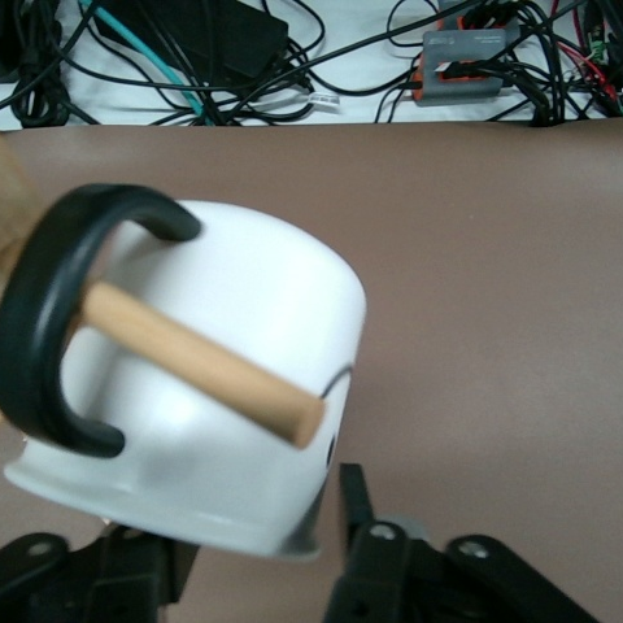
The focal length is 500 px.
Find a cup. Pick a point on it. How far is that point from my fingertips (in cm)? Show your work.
Where the fingertips would meet: pixel (271, 507), depth ≈ 16.4 cm
Cup: pixel (192, 473), depth ≈ 11.0 cm
Ahead = object depth - fingertip depth = 11.0 - 16.4 = -5.4 cm
Right of the fingertips ≈ -1.4 cm
Down from the fingertips ≈ -2.8 cm
Distance = √(ahead² + right² + down²) = √((-5.4)² + (-1.4)² + (-2.8)²) = 6.2 cm
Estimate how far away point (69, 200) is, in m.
0.09
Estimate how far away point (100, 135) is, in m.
0.47
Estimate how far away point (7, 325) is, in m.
0.08
